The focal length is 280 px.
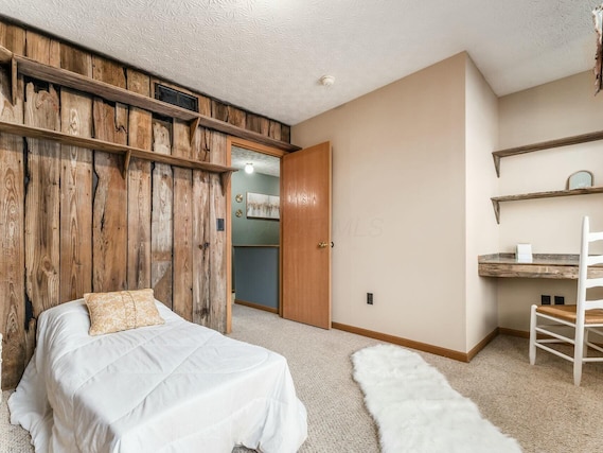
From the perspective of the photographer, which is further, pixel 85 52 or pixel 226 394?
pixel 85 52

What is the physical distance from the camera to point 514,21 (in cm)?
196

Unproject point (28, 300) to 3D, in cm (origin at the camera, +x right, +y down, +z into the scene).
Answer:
(-190, 52, 207)

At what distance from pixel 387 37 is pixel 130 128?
2.25 metres

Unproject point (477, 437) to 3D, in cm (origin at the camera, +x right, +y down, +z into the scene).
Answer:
(90, 108, 139)

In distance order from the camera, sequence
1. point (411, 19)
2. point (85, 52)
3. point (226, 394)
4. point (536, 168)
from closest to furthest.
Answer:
point (226, 394), point (411, 19), point (85, 52), point (536, 168)

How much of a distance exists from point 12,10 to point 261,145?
2.12 m

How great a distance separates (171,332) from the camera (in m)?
1.80

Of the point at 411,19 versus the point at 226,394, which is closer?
the point at 226,394

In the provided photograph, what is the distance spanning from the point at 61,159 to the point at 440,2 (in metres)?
2.90

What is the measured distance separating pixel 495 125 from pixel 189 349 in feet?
11.6

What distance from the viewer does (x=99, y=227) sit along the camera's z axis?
7.73ft

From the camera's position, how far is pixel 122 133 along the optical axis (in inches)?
97.4

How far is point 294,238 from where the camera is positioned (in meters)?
3.58

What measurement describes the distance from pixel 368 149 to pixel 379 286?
4.76 ft

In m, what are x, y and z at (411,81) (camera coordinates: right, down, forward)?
(1.06, -1.38, 2.63)

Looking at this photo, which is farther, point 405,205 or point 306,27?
point 405,205

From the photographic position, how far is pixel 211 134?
3.03 metres

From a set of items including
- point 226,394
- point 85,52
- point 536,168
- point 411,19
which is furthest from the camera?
point 536,168

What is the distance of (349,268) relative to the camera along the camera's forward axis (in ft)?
10.2

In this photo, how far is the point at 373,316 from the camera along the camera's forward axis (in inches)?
113

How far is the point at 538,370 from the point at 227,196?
3202 mm

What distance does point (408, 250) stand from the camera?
8.61ft
